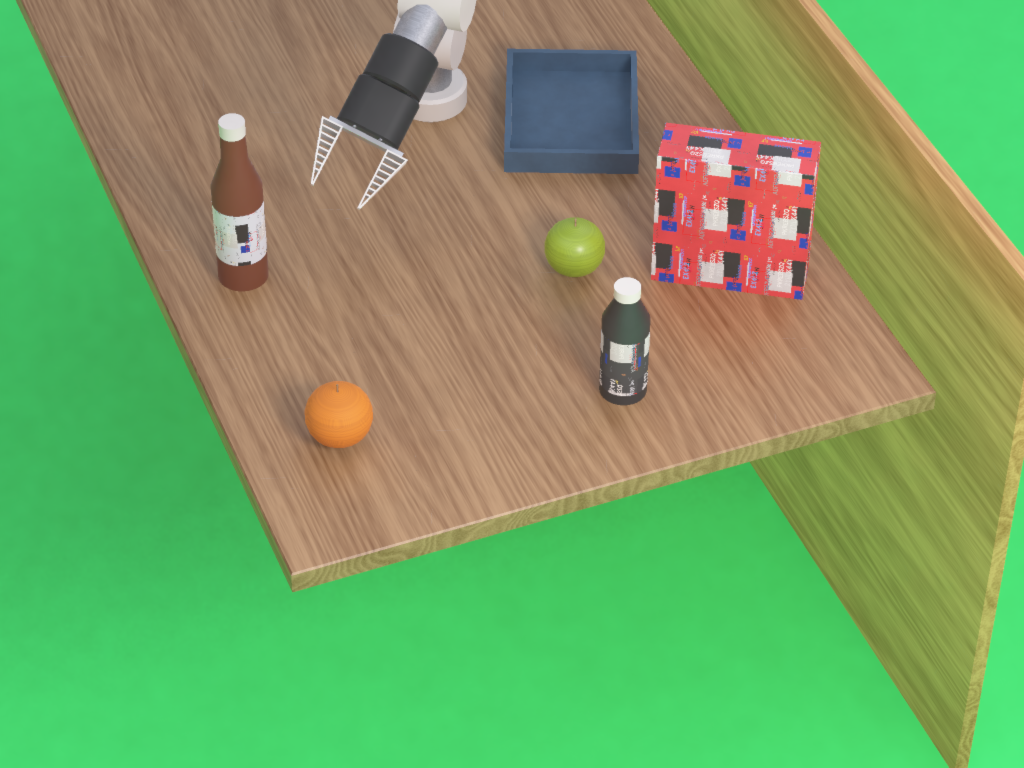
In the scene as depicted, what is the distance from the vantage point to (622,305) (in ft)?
10.408

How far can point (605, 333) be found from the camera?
319.8cm

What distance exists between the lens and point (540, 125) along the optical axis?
3.624 m

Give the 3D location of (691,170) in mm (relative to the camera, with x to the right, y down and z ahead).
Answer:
(206, -245, 3289)

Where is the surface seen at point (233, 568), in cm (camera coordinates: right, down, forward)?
(-39.5, 26.2, 406.4)

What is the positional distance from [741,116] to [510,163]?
48.8 cm

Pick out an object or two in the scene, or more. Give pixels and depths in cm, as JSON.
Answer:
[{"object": "box", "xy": [734, 210], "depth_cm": 331.6}, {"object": "bottle", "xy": [624, 345], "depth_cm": 319.3}]

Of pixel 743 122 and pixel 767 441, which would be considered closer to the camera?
pixel 767 441

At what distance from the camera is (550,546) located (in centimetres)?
409.9

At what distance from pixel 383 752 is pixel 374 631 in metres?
0.216

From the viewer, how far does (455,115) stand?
11.929 ft

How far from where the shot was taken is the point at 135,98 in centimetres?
366.5

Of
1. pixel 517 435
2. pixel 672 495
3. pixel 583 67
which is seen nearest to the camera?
pixel 517 435

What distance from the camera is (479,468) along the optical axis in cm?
318.2

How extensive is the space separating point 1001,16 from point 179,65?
1.862m

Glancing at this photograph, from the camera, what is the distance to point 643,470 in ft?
10.436

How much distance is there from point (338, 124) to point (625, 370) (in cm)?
45.1
